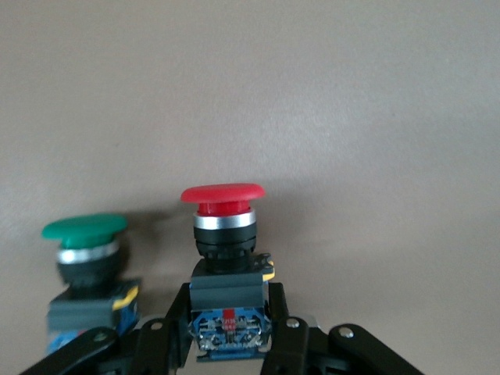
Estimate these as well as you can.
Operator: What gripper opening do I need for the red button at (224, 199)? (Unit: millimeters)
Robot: 15 millimeters
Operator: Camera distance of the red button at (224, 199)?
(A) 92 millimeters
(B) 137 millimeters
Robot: B
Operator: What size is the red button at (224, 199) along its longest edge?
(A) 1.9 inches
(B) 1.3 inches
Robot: B
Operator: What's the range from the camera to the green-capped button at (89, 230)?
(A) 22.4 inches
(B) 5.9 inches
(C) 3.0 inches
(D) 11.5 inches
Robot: B
